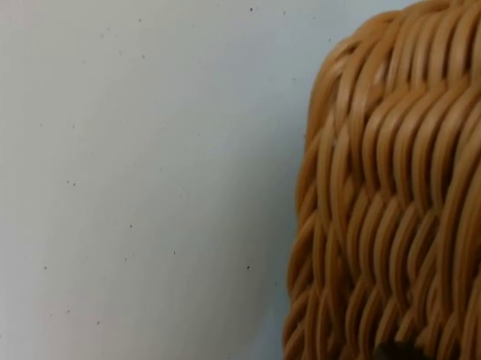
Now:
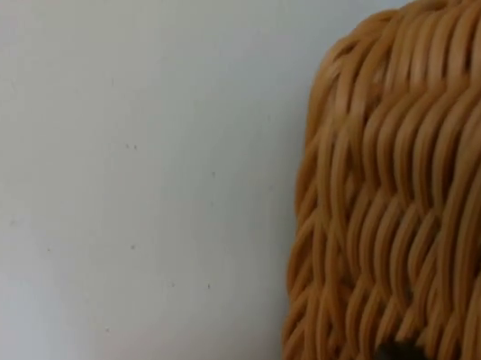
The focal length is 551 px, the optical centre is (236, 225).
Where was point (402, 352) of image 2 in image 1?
on the gripper
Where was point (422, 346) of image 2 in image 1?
on the gripper
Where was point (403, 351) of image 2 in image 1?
on the gripper
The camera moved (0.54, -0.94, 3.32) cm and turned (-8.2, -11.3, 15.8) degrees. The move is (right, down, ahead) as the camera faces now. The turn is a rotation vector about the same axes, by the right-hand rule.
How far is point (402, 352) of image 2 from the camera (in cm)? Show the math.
In image 1: it moves with the camera, so can't triangulate
Depth ≈ 11.0 cm
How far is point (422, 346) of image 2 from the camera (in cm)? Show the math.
In image 1: it moves with the camera, so can't triangulate
Depth ≈ 11.2 cm
